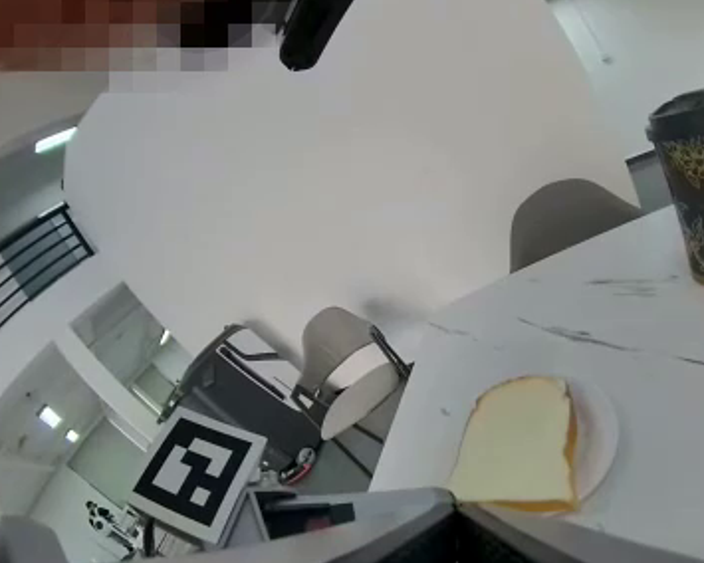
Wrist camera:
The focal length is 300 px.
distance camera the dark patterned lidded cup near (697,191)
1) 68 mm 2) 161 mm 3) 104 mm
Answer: 2) 161 mm
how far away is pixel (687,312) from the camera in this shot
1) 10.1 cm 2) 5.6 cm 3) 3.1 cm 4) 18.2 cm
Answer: 4) 18.2 cm
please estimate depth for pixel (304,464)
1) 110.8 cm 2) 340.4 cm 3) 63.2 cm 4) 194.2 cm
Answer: 4) 194.2 cm
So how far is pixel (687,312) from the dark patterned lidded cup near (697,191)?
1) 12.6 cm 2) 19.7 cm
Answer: 1) 12.6 cm
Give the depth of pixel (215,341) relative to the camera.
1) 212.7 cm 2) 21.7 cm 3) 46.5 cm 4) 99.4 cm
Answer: 1) 212.7 cm
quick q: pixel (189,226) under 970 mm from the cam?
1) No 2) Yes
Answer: 1) No
